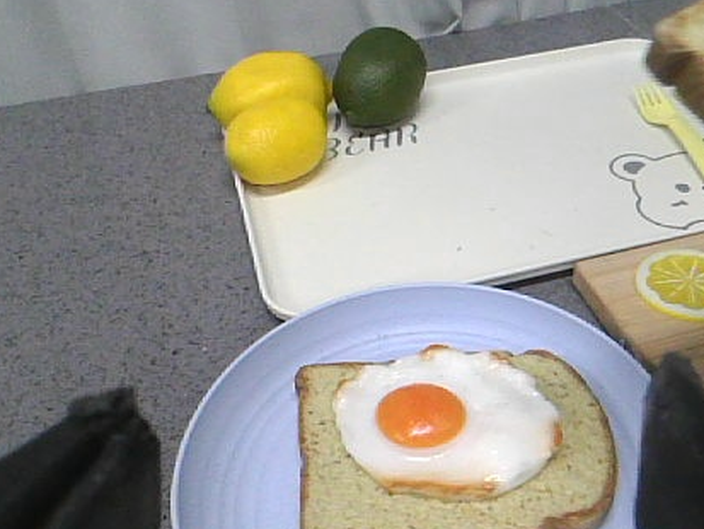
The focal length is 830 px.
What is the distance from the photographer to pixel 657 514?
0.10 meters

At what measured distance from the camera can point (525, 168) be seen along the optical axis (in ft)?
1.92

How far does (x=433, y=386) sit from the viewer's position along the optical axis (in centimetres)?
38.8

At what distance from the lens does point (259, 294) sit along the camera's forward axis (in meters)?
0.51

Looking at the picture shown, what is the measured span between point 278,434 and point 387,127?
1.012 feet

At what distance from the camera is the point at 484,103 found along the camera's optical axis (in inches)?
26.06

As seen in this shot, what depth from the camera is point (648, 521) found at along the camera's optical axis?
0.343 ft

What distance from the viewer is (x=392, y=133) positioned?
636 mm

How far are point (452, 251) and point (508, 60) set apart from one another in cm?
24.6

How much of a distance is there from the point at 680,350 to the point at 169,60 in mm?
506

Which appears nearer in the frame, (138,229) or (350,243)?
(350,243)

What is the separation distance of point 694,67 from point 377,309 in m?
0.25

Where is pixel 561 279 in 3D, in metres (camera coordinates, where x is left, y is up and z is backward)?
(-0.125, -0.009, -0.489)

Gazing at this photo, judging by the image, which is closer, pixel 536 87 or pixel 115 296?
pixel 115 296

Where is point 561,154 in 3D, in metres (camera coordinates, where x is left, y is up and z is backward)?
(-0.152, 0.080, -0.596)

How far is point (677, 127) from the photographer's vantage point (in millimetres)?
602

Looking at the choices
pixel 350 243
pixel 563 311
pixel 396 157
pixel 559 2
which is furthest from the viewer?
pixel 559 2

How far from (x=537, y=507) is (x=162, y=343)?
23.6 cm

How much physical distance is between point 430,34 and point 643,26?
19.7cm

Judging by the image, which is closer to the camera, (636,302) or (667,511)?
(667,511)

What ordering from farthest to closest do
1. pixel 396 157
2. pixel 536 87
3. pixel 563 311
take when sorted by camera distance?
pixel 536 87 > pixel 396 157 > pixel 563 311

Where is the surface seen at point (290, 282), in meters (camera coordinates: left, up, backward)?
(0.037, -0.011, -0.511)

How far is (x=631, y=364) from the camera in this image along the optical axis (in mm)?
392
